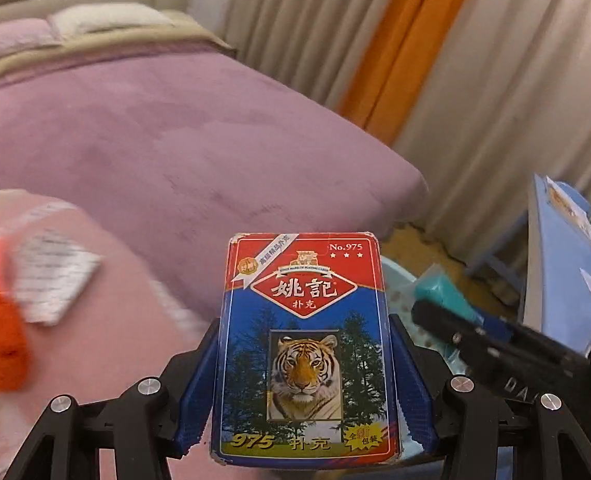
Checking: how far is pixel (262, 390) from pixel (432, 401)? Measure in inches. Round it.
About 2in, straight-line.
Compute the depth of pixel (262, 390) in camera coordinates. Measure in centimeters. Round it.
The depth is 9cm.
